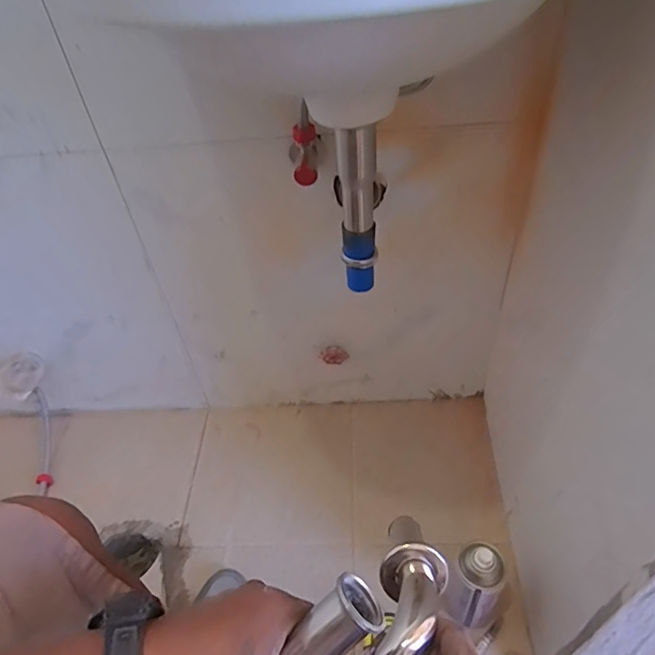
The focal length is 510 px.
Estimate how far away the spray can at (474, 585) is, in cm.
68.4
